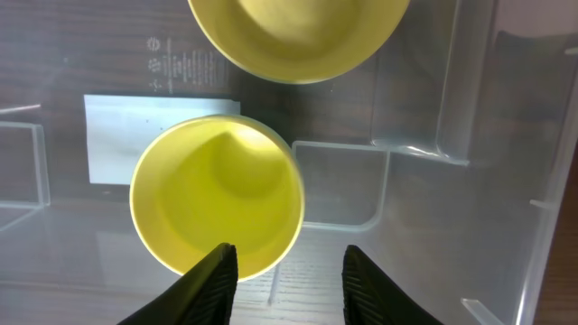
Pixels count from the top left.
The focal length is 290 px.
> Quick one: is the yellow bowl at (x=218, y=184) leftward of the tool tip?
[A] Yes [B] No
A
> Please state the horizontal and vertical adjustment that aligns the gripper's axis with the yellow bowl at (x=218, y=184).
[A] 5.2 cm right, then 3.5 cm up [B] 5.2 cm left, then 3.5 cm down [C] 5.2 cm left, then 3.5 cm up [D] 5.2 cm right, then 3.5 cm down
B
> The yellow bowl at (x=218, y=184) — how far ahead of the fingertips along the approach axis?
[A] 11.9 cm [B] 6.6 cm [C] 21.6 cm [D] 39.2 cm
A
